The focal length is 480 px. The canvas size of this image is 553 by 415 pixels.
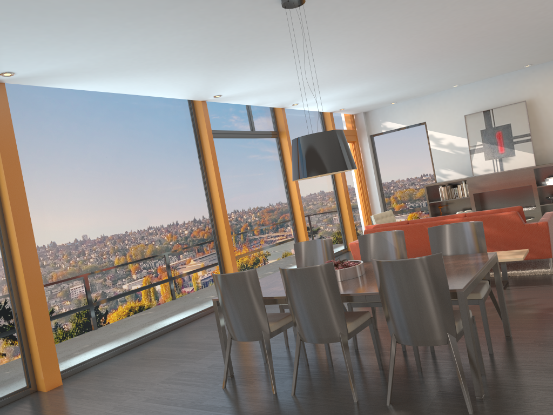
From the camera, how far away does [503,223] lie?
582 cm

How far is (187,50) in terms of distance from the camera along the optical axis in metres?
4.94

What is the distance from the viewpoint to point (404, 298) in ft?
9.91

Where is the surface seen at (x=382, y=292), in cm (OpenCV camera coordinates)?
(70, 59, 317)

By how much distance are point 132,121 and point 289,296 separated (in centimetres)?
392

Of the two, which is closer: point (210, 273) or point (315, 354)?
point (315, 354)

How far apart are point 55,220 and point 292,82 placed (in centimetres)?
387

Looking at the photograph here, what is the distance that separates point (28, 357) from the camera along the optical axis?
4855 mm

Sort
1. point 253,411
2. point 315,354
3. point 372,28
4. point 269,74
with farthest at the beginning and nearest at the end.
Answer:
point 269,74 → point 372,28 → point 315,354 → point 253,411

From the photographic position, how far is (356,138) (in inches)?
460

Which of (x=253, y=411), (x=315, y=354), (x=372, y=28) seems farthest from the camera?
(x=372, y=28)

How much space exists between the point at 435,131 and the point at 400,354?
787 cm

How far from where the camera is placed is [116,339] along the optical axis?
18.8 feet

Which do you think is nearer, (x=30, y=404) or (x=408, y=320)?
(x=408, y=320)

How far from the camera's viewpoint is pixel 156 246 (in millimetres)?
6437

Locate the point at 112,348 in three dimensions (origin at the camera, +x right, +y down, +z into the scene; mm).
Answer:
(-1946, 1715, 5669)

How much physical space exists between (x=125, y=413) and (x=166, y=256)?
2.85 meters

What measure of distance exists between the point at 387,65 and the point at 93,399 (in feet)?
19.3

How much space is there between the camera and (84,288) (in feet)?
18.0

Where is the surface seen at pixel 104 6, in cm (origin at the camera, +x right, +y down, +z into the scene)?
(-130, -149, 363)

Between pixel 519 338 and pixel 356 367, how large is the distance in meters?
1.34

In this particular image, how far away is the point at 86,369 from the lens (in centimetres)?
532

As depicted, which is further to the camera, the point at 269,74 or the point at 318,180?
the point at 318,180
